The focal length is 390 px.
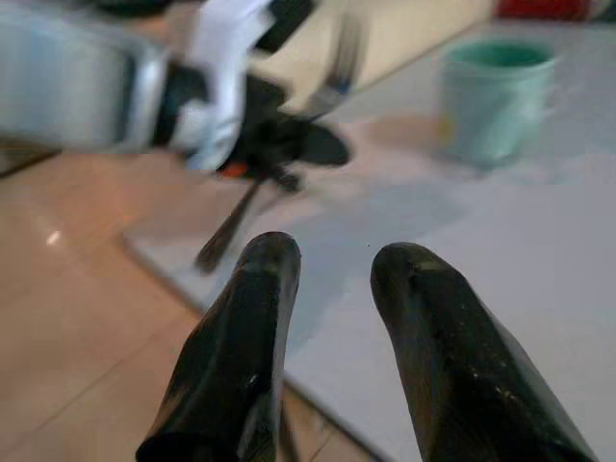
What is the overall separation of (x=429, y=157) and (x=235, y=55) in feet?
0.72

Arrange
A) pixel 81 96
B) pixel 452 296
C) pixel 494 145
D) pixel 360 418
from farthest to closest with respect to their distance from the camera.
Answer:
pixel 494 145 > pixel 360 418 > pixel 81 96 > pixel 452 296

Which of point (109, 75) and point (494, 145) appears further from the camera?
point (494, 145)

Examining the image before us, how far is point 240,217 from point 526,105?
0.750 feet

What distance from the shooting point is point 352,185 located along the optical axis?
0.33 meters

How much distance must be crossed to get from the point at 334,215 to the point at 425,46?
0.40m

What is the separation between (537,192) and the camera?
0.958ft

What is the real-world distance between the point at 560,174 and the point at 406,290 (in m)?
0.30

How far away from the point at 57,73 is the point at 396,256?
144 millimetres

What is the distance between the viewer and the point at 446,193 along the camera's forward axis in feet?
1.00

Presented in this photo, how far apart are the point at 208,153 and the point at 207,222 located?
123 mm

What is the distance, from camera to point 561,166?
314 mm

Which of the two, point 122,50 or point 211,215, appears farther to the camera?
point 211,215

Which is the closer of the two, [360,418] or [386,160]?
[360,418]

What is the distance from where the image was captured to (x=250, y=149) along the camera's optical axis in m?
0.23

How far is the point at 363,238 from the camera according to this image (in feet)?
0.91

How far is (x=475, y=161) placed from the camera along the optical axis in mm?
321

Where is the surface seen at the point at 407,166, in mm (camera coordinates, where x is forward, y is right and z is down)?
(340, 90, -51)

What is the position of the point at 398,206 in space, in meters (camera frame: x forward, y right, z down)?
(0.300, 0.073, -0.015)

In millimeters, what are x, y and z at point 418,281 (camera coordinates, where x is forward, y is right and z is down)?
(75, 22, 11)

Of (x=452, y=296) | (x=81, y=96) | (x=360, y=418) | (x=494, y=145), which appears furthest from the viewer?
(x=494, y=145)

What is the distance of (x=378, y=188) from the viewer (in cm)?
32.0

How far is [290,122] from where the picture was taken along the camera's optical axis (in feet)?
0.75
